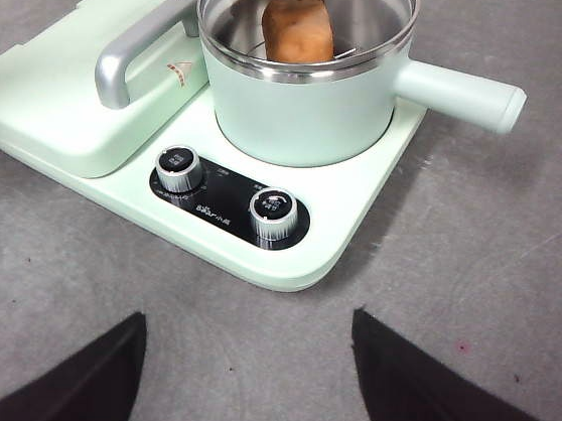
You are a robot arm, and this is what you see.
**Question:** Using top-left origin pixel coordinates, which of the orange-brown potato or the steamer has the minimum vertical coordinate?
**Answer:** The orange-brown potato

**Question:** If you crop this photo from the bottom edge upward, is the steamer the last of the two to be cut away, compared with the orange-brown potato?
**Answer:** No

